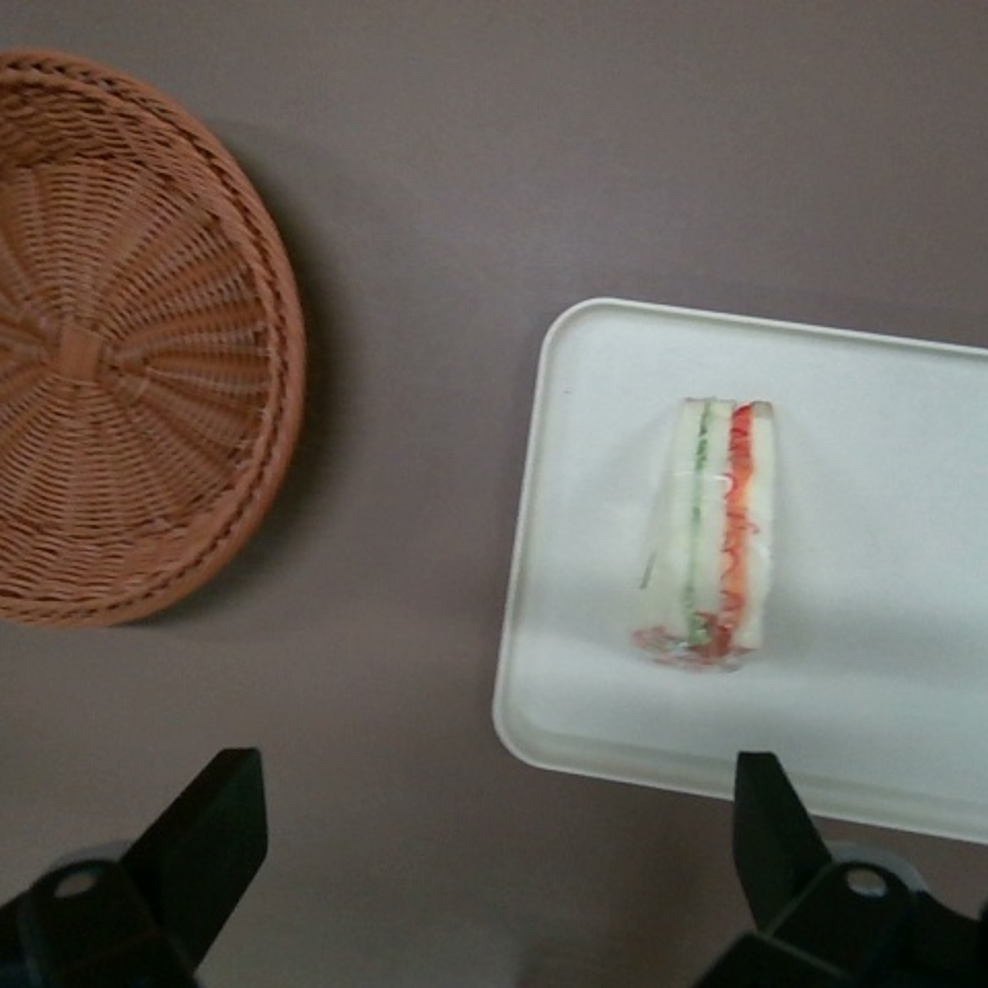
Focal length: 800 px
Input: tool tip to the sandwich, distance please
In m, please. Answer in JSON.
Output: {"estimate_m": 0.228}
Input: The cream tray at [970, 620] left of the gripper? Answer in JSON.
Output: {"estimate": false}
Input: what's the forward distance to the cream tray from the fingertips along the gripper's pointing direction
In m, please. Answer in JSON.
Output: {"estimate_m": 0.264}
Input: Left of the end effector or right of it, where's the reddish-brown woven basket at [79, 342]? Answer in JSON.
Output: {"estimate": "left"}
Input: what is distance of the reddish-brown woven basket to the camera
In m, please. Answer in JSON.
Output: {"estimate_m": 0.446}
